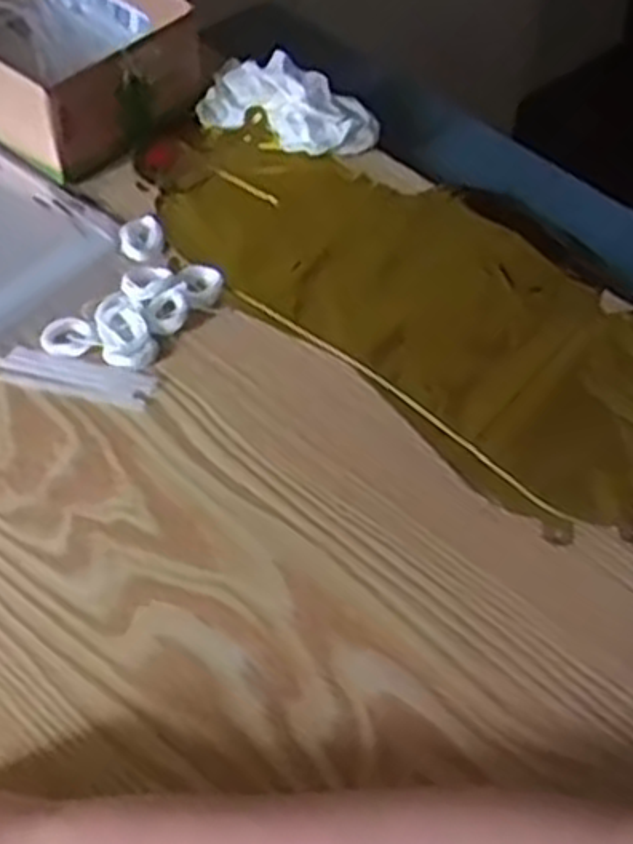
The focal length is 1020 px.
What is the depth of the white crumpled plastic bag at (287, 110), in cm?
67.0
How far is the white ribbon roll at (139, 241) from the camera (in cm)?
60.4
